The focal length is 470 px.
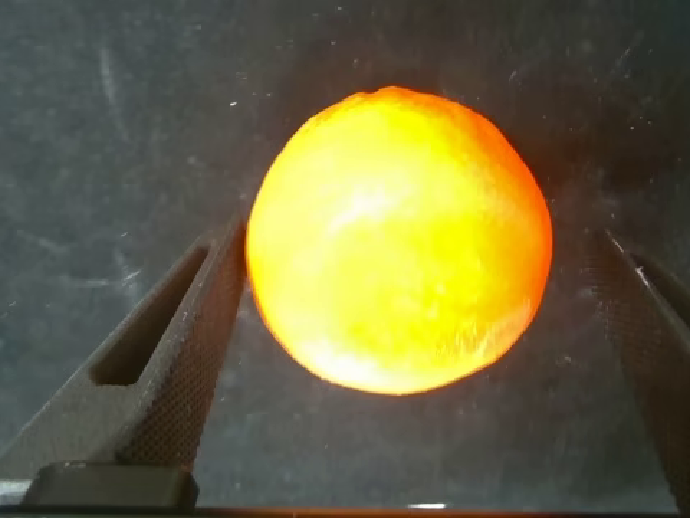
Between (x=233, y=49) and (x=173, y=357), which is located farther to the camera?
(x=233, y=49)

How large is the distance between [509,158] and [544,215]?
1.6 cm

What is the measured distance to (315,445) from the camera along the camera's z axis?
0.20 meters

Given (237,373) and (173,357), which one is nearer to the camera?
(173,357)

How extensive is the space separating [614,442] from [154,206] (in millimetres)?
201

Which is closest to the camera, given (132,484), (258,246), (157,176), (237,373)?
(132,484)

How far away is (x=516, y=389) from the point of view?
176 mm

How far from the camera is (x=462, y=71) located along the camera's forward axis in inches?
4.78

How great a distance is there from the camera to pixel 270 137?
5.28 inches

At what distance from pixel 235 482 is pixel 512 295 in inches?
6.75

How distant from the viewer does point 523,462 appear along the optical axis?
0.20 meters

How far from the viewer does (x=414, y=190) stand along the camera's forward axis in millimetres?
92

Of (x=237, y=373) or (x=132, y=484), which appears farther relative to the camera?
(x=237, y=373)

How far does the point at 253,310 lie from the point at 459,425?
3.78 inches

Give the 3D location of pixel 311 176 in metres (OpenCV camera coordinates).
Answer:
(-0.007, -0.017, 0.100)

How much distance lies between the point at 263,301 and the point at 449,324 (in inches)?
1.69

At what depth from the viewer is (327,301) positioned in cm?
10.1

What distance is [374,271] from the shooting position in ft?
0.32

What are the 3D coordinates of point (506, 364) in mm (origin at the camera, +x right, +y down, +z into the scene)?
(61, 40, 171)

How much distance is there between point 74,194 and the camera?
0.485ft

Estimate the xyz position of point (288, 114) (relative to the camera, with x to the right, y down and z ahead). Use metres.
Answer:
(-0.015, -0.040, 0.131)

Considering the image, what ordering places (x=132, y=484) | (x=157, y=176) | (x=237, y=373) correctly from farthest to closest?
1. (x=237, y=373)
2. (x=157, y=176)
3. (x=132, y=484)

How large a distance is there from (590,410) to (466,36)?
0.492 ft
